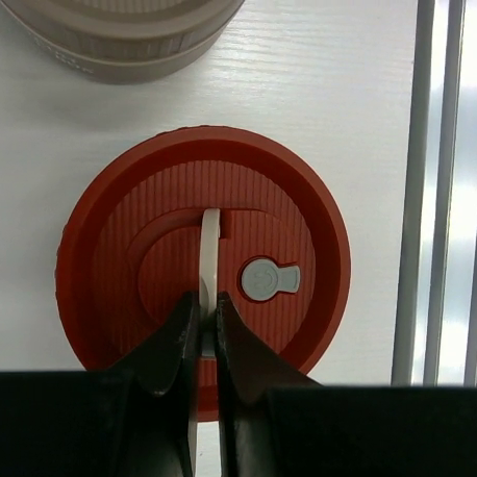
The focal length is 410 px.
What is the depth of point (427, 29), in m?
0.224
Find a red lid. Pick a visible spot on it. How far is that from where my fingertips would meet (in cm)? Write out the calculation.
Where the fingertips would meet: pixel (205, 303), depth ≈ 14.9 cm
Red lid: pixel (127, 257), depth ≈ 15.0 cm
Ahead = object depth - fingertip depth = 15.0 - 14.9 = 0.1 cm
Right of the fingertips ≈ -2.9 cm
Down from the fingertips ≈ -1.7 cm
Straight-line distance = √(ahead² + right² + down²) = √(0.1² + (-2.9)² + (-1.7)²) = 3.4 cm
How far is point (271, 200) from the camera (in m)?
0.157
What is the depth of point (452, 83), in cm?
23.0
